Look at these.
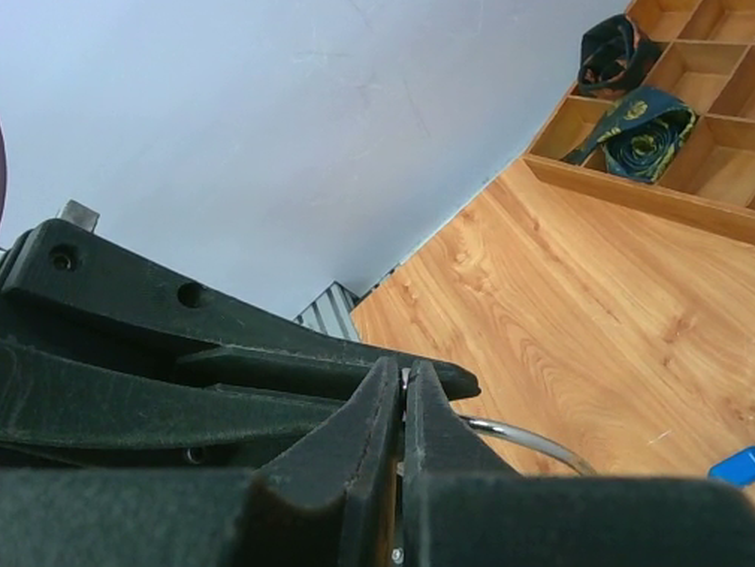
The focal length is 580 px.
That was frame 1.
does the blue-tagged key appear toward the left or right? right
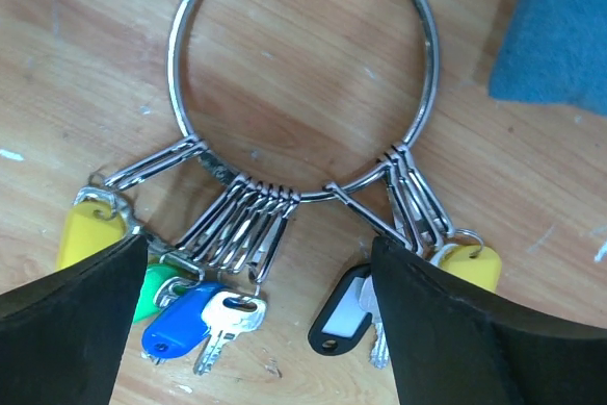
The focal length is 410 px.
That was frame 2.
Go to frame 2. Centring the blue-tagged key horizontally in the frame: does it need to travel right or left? right
